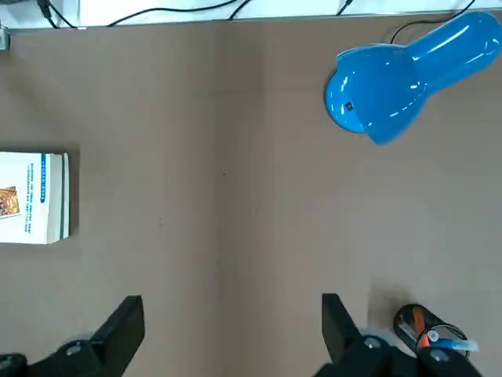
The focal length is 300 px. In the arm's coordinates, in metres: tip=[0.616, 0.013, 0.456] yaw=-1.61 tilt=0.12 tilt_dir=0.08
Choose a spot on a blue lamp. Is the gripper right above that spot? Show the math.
Blue lamp: at (380, 86)
Going straight down, the gripper lands at: (251, 217)
Gap right in the picture ≈ 0.128 m
Gap up in the picture ≈ 0.150 m
Picture right, in the arm's axes = (cos(yaw), sin(yaw)) = (cos(-1.61), sin(-1.61)) = (-0.039, -0.999)
Picture up, in the arm's axes = (-sin(yaw), cos(yaw)) = (0.999, -0.039)
Move = gap right × picture right + gap up × picture up = 0.128 × (-0.039, -0.999) + 0.150 × (0.999, -0.039) = (0.145, -0.134) m
New position = tip + move = (0.616, 0.013) + (0.145, -0.134) = (0.761, -0.121) m
Distance to move = √(0.145² + (-0.134)²) = 0.197 m
Lined up (within 0.02 m)? 0.197 ≥ 0.02, so no
